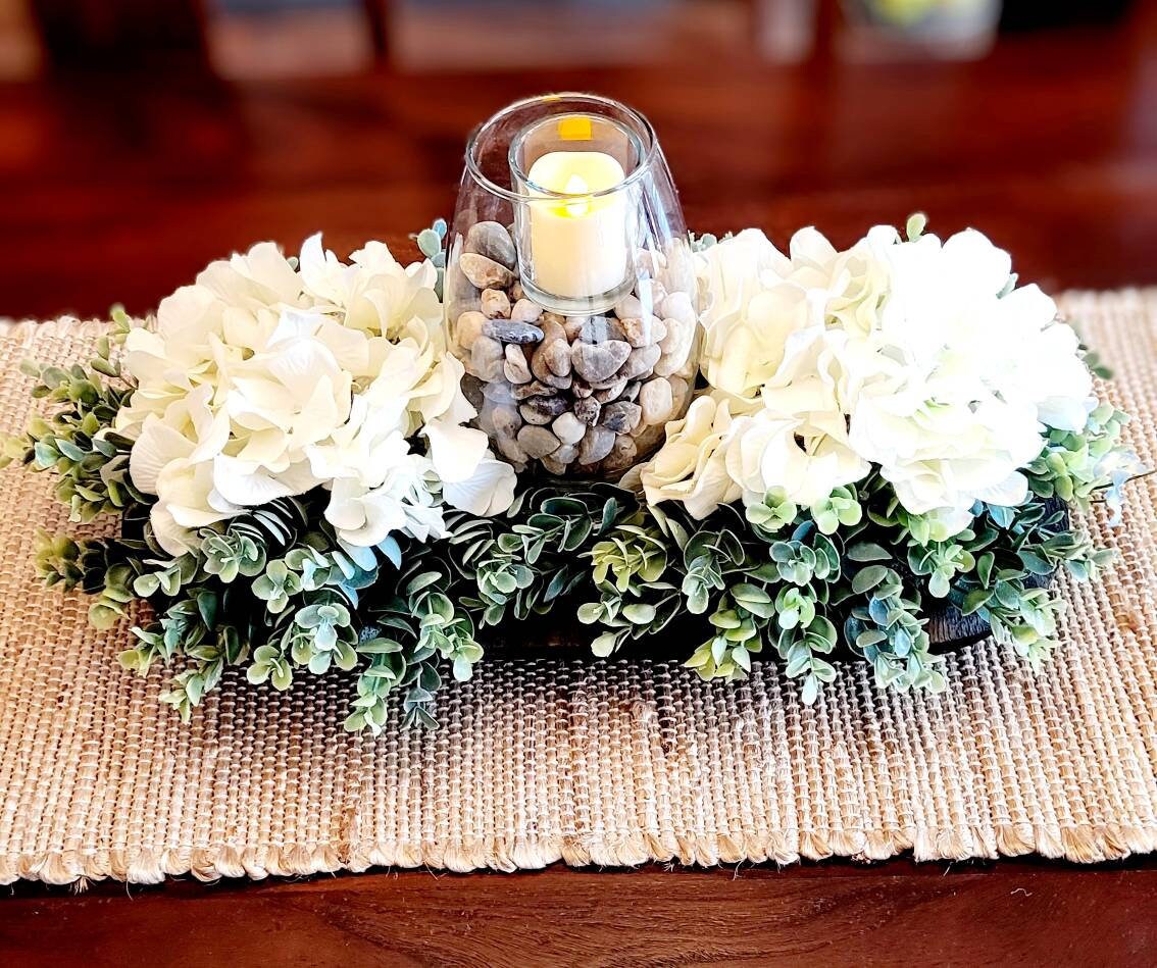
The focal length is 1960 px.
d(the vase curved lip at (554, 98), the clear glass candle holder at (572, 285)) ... 101 mm
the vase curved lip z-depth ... 873 mm
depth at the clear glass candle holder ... 825 mm
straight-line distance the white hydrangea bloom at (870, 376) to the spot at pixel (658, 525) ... 112 mm
